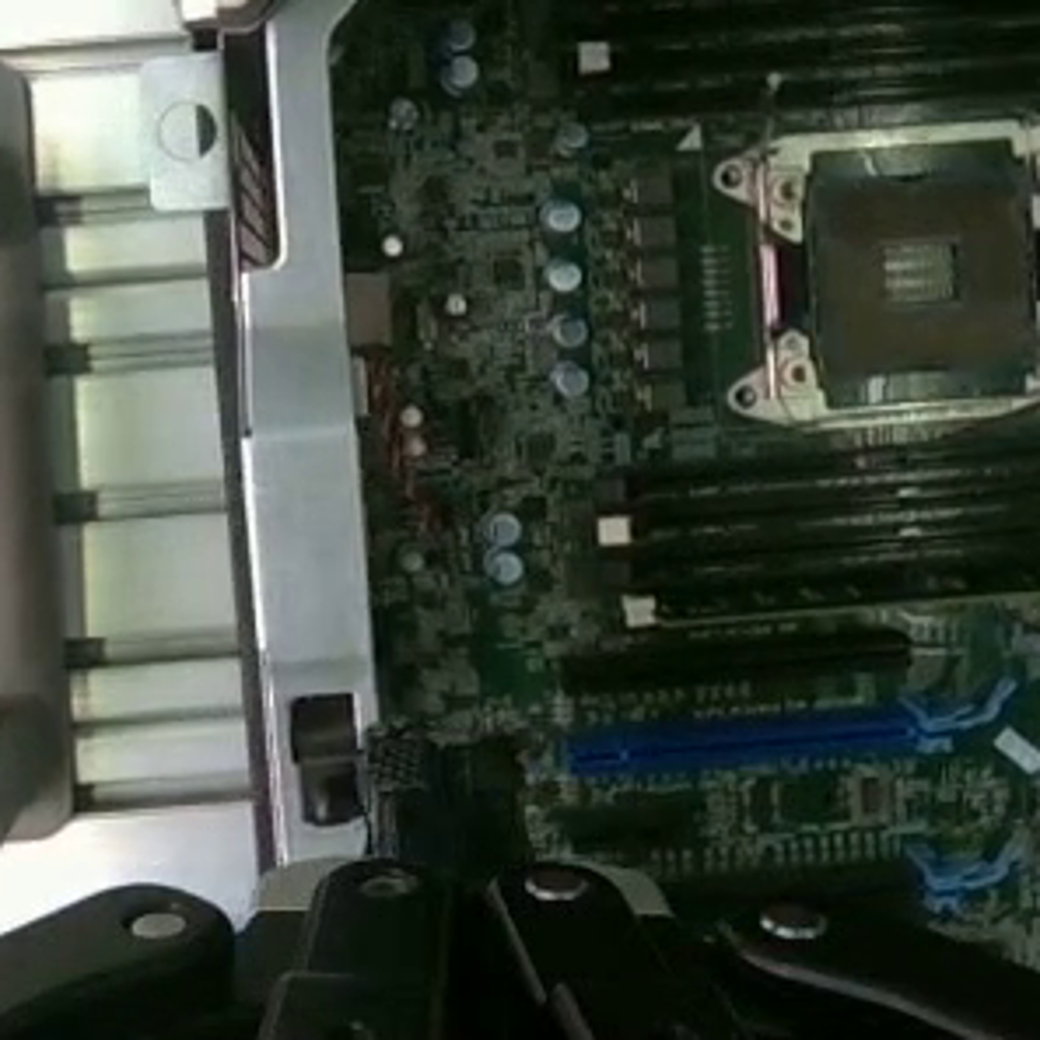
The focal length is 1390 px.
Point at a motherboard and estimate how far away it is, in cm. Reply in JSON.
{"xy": [908, 358], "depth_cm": 35.2}
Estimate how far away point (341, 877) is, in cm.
11.1
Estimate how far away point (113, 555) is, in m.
0.372
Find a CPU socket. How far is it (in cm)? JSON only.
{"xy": [908, 243], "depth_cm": 35.1}
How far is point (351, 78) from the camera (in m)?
0.348
